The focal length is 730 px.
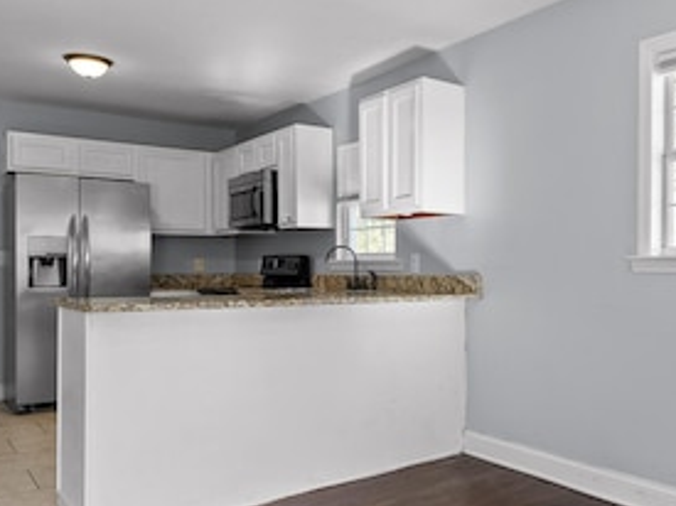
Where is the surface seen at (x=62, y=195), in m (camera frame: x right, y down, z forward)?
(-2.00, -0.42, 6.00)

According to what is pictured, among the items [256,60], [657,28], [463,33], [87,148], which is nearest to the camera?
[657,28]

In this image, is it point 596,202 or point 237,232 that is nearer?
point 596,202

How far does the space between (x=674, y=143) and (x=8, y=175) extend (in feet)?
16.6

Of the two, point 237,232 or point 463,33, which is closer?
point 463,33

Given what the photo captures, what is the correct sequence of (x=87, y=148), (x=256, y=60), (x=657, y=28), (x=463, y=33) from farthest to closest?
(x=87, y=148) > (x=256, y=60) > (x=463, y=33) > (x=657, y=28)

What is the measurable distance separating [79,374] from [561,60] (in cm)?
256

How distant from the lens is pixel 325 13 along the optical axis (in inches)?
154

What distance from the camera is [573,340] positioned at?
3.35 m

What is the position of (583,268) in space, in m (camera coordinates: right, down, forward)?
(1.17, 0.07, 3.31)

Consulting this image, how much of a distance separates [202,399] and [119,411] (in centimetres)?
33

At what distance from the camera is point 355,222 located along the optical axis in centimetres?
543

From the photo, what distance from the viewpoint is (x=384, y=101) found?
434 cm

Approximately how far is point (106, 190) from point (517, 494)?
4.17 m

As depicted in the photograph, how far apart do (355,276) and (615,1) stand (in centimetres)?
258

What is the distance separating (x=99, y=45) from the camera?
15.4 ft

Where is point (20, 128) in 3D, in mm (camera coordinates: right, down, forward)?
(-2451, -974, 6458)

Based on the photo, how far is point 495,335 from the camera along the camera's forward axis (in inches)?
152

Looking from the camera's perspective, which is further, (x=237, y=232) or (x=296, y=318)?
(x=237, y=232)

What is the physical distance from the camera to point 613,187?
316 cm

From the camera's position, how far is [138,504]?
304 centimetres

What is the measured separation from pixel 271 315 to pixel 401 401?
894 millimetres

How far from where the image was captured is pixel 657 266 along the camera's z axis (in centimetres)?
292
